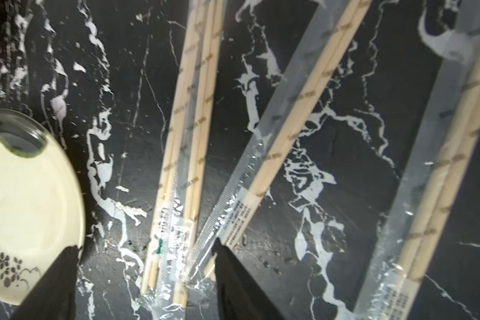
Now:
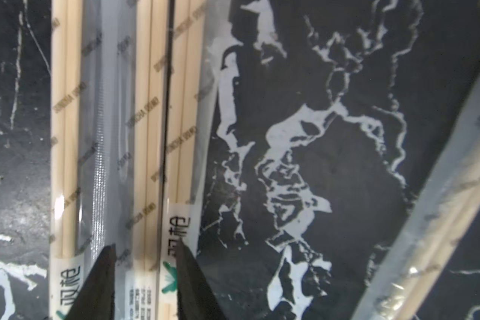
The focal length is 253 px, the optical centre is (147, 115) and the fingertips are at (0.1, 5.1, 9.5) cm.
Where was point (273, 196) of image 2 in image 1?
[289, 170]
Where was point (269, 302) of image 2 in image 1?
[297, 253]
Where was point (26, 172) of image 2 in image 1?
[139, 150]
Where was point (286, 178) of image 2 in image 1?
[298, 158]
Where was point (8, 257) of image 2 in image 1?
[126, 202]
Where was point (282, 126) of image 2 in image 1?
[291, 123]
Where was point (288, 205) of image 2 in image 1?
[301, 177]
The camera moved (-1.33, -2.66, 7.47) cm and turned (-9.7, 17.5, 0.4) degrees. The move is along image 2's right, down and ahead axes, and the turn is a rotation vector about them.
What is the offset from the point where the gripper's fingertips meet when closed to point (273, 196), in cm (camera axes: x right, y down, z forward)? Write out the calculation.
In image 1: (289, 170)
Lens distortion: small
Corrected for the turn = (289, 170) rotated by (9.7, -17.5, -0.4) degrees = (198, 122)
Parallax in x = 198 - 273 = -75 px
Pixels from centre = 198 - 147 = 51 px
Depth = (focal length × move right - pixels from centre × move ahead) / parallax = (253 × (-1.33) - 51 × 7.47) / (-75) = (-336.49 - 380.97) / (-75) = -717.46 / (-75) = 9.6 cm
Right of the camera ≈ 4.8 cm
Down from the camera ≈ 2.9 cm
From the fingertips = (right, down, depth) - fingertips = (4.8, 2.9, 9.6) - (0.1, 5.1, 9.5) = (4.7, -2.2, 0.1) cm
If I closed now, would that point be between the fingertips? no
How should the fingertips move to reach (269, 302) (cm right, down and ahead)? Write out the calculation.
In image 1: (297, 253)
Lens distortion: small
Corrected for the turn = (297, 253) rotated by (9.7, -17.5, -0.4) degrees = (201, 189)
Parallax in y = 189 - 302 = -113 px
Pixels from centre = 189 - 115 = 74 px
Depth = (focal length × move down - pixels from centre × move ahead) / parallax = (253 × (-2.66) - 74 × 7.47) / (-113) = (-672.98 - 552.78) / (-113) = -1225.76 / (-113) = 10.8 cm
Right of the camera ≈ 5.3 cm
Down from the camera ≈ 7.5 cm
From the fingertips = (right, down, depth) - fingertips = (5.3, 7.5, 10.8) - (0.1, 5.1, 9.5) = (5.2, 2.4, 1.3) cm
If I closed now, would that point be between the fingertips? no
